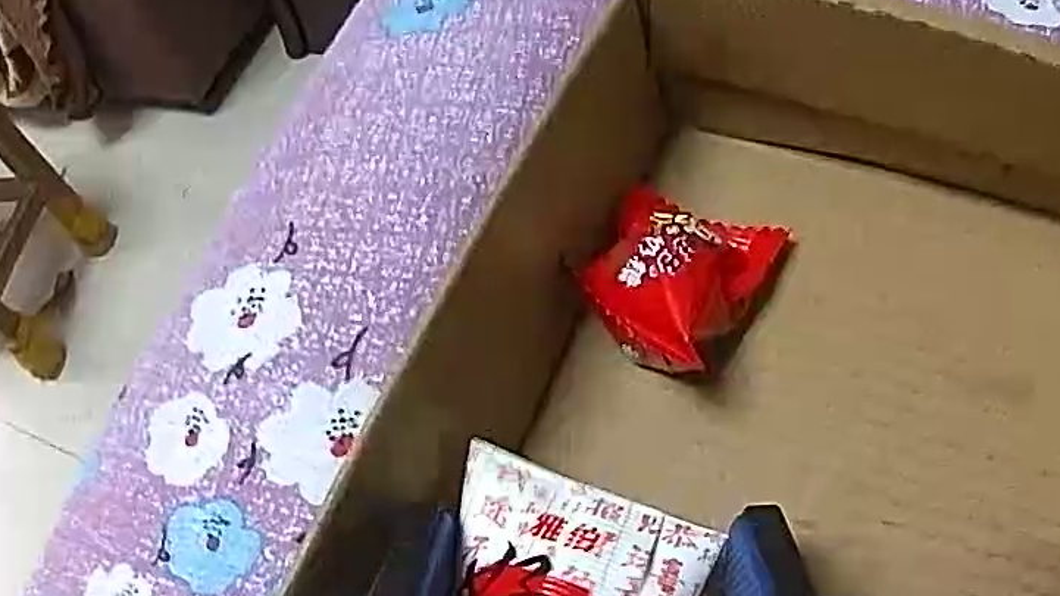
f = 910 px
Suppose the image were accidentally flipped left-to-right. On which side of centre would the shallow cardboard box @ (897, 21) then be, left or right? Left.
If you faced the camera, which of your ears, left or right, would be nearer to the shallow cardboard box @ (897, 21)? Left.
